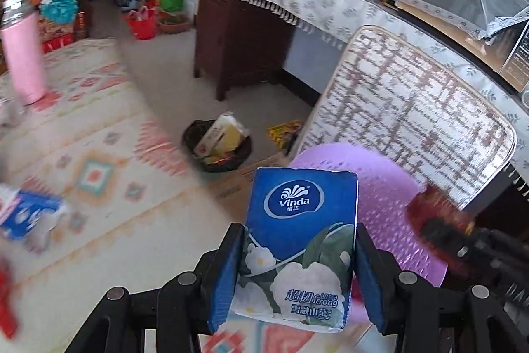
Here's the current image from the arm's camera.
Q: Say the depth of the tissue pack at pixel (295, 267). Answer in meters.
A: 0.098
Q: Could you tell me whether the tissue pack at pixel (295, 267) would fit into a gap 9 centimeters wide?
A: yep
